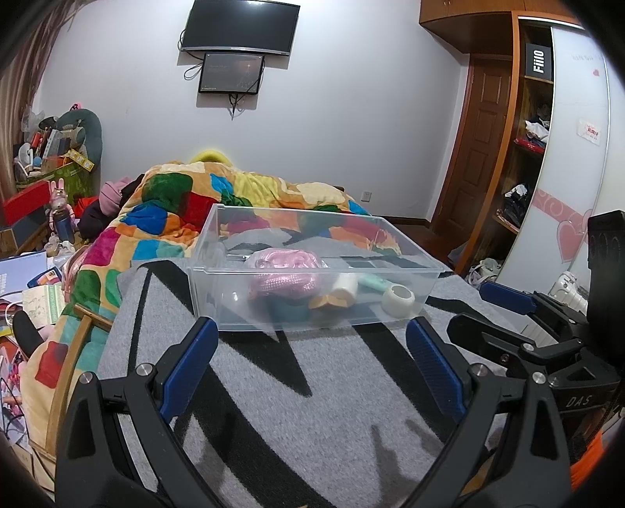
Query: Next, the distance between the white tape roll at pixel (397, 299) and the point at pixel (329, 301).
Result: 0.080 m
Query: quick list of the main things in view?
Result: clear bin, patchwork quilt, grey and black cloth, wall screens, wooden door, gripper arms
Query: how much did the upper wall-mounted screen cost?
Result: can't tell from the photo
Query: Which has more distance from the camera: point (228, 448) or the point at pixel (345, 287)?
Result: the point at pixel (345, 287)
Query: Distance between the point at pixel (345, 287) and point (112, 213) please
Result: 0.906 m
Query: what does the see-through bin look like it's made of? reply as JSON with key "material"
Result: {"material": "clear plastic"}
